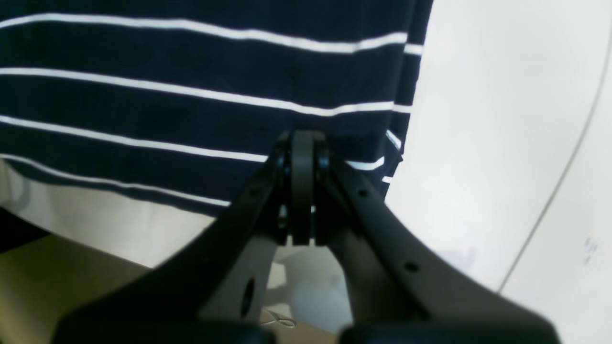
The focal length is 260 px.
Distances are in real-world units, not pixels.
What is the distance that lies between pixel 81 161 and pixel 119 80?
0.246 ft

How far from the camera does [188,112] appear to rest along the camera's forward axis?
0.551 feet

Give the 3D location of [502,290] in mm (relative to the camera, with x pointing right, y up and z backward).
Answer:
(123, -74, -163)

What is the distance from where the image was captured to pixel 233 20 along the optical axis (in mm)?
148

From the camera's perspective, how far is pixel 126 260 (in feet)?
0.76

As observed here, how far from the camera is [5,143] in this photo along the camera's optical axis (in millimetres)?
206

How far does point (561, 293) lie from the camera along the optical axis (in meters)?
0.16

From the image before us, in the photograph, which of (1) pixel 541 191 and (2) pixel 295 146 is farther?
(1) pixel 541 191

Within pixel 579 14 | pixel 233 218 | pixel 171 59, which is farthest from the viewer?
pixel 171 59

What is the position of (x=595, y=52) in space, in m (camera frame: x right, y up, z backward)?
(0.137, 0.057, -0.121)

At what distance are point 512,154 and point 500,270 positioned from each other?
7.3 centimetres

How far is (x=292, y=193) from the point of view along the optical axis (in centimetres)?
9.3

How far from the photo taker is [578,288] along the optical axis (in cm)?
15.3

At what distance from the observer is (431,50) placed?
136 millimetres

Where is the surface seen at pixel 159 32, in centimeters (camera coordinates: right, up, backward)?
(-9.0, 8.6, -16.0)

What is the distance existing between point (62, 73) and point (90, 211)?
0.11 m

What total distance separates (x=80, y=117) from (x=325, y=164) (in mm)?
198

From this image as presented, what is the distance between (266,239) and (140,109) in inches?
5.86

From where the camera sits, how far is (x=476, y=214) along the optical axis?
0.505 feet

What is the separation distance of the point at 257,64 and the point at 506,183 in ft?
0.51

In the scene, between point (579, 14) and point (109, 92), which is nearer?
point (579, 14)

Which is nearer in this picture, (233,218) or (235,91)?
(233,218)

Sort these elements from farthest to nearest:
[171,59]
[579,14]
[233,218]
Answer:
[171,59] > [579,14] > [233,218]
